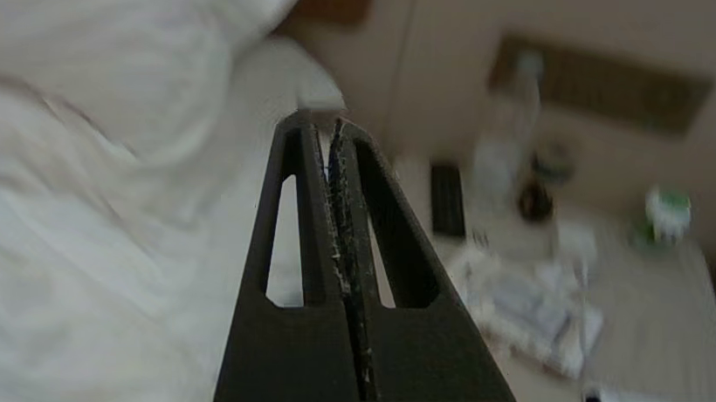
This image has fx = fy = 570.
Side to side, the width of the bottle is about 6.4 centimetres.
